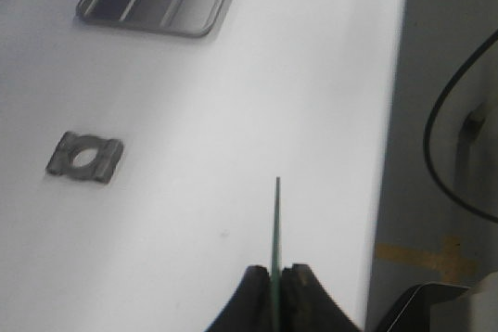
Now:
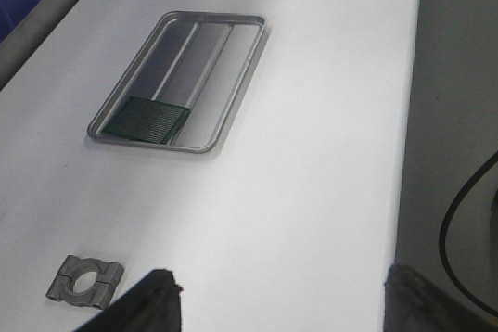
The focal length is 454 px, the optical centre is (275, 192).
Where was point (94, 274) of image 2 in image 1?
[93, 150]
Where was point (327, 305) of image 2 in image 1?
[325, 182]
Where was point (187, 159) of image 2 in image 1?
[183, 42]
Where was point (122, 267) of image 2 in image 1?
[122, 145]
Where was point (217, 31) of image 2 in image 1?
out of view
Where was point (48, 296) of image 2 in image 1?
[48, 169]
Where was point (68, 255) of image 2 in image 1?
[65, 132]
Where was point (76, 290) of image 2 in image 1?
[76, 164]
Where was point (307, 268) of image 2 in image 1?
[306, 149]
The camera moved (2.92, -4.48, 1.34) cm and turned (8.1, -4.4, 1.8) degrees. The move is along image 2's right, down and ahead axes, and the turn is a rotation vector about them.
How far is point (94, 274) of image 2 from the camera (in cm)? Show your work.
In image 1: (93, 150)
Lens distortion: small
With the camera's turn undone = (93, 150) rotated by (-8.1, 4.4, -1.8) degrees = (133, 220)
Disparity in y = 220 - 274 = -54 px
Pixels from centre = 220 - 192 = 28 px
Depth = (focal length · move down - pixels from centre · move ahead) / disparity = (454 · (-4.48) - 28 · 1.34) / (-54) = (-2033.92 - 37.52) / (-54) = -2071.44 / (-54) = 38.4 cm
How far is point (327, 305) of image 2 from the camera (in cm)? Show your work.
In image 1: (325, 182)
Lens distortion: small
With the camera's turn undone = (325, 182) rotated by (-8.1, 4.4, -1.8) degrees = (362, 245)
Disparity in y = 245 - 305 = -60 px
Pixels from centre = 245 - 192 = 53 px
Depth = (focal length · move down - pixels from centre · move ahead) / disparity = (454 · (-4.48) - 53 · 1.34) / (-60) = (-2033.92 - 71.02) / (-60) = -2104.94 / (-60) = 35.1 cm
